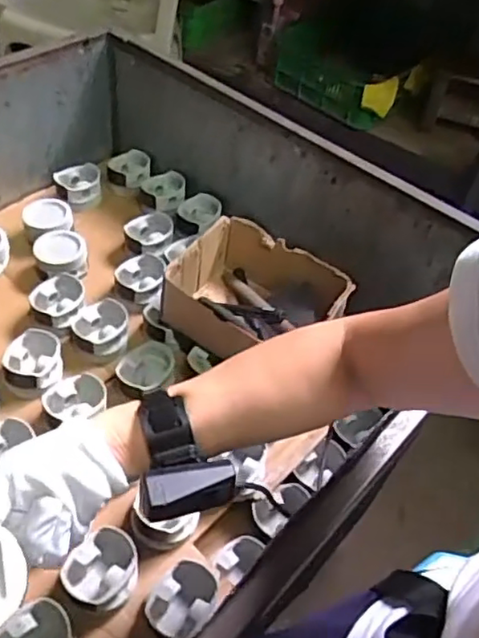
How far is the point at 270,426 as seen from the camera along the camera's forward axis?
1.546 ft

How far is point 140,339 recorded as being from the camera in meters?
0.854

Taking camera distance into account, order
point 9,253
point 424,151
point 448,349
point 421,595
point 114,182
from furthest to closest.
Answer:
point 424,151, point 114,182, point 9,253, point 421,595, point 448,349

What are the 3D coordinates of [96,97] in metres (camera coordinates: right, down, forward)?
(-0.241, -0.372, 1.016)

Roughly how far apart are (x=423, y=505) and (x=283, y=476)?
50.0cm

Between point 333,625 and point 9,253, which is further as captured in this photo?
point 9,253

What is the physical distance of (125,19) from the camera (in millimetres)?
1766

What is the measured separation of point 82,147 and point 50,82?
0.461 ft

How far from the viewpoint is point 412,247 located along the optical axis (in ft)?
2.652

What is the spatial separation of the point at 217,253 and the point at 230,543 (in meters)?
0.395

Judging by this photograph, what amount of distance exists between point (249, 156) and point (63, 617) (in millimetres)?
659

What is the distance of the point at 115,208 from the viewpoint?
109.0 centimetres

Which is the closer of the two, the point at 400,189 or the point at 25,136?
the point at 400,189

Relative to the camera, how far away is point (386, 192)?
0.777 m

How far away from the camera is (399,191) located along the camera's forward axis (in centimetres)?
76.6

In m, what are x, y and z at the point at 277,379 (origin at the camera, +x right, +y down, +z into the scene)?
(0.029, 0.047, 0.467)

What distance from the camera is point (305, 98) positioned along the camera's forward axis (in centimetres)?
181.9

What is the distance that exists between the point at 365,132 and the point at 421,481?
3.717 ft

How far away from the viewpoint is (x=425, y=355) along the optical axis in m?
0.366

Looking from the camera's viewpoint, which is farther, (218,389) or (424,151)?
(424,151)

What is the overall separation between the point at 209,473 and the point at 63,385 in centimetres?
35.5

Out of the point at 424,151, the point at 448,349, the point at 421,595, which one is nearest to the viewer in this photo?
the point at 448,349

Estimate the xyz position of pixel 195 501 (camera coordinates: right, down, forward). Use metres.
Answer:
(-0.032, 0.132, 0.434)
